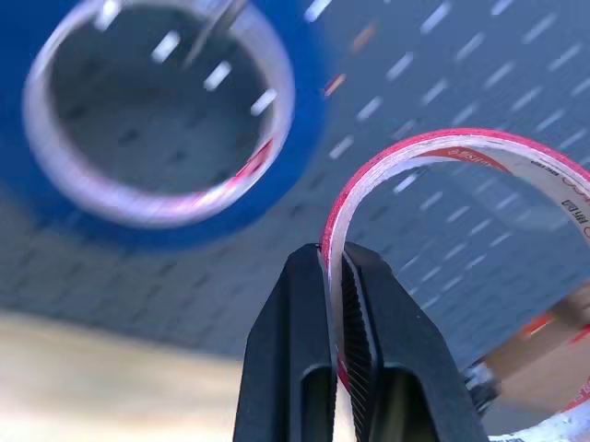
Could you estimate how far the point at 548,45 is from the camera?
170 millimetres

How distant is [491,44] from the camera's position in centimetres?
16.4

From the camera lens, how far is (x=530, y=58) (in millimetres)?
171

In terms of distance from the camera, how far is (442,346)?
0.205ft

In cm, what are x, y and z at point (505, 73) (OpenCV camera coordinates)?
(10.4, -7.1, 17.4)

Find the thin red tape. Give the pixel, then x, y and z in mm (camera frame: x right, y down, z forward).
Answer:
[442, 145], at (37, -18, 87)

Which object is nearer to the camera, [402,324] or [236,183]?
[402,324]

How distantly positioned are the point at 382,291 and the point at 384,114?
0.414 ft

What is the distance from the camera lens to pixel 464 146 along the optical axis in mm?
88

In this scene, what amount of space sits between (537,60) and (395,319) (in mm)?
175

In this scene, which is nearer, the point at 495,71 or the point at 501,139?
the point at 501,139

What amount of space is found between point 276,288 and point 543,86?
18.7 centimetres

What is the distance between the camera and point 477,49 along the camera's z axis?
0.165 m

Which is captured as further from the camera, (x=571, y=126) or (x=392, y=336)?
(x=571, y=126)

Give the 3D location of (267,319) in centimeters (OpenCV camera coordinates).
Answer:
(-0.4, 1.8, 6.8)

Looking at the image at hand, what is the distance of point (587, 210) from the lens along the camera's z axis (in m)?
0.089

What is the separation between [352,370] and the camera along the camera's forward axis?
0.071m

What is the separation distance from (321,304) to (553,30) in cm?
18.3
